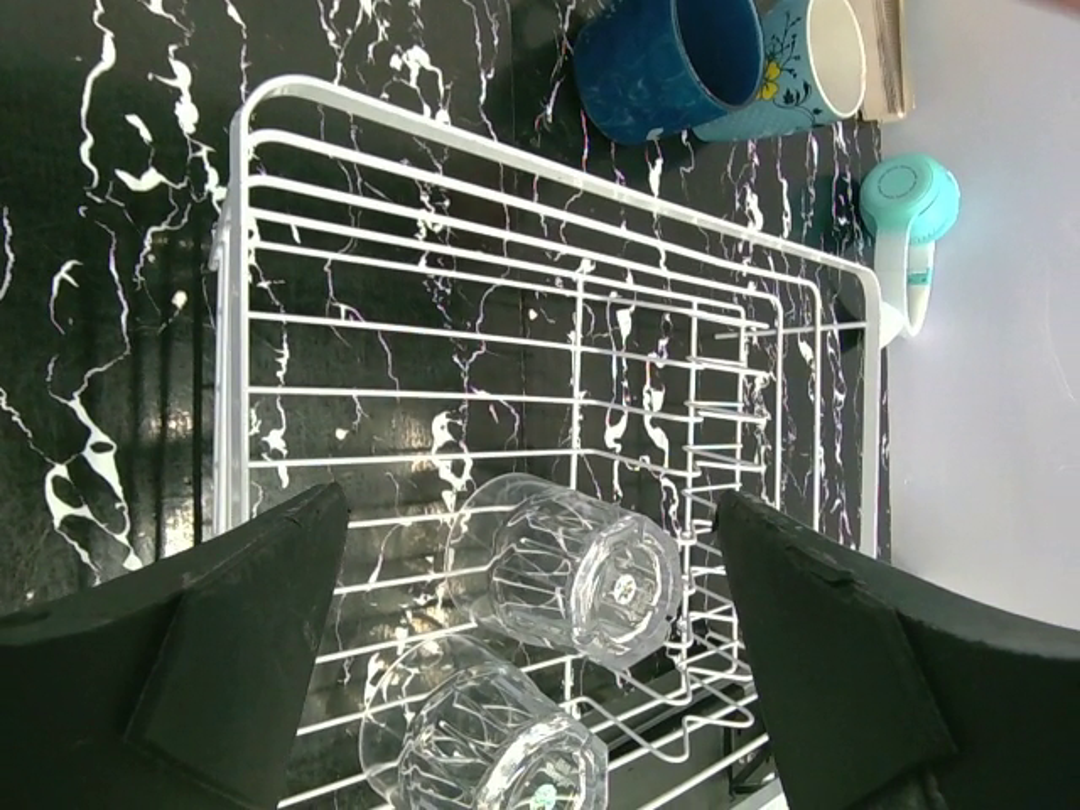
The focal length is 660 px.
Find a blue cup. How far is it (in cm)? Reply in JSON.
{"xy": [662, 66], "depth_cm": 35.9}
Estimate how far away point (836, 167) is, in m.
0.639
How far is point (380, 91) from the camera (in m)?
0.326
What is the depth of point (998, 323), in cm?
71.1
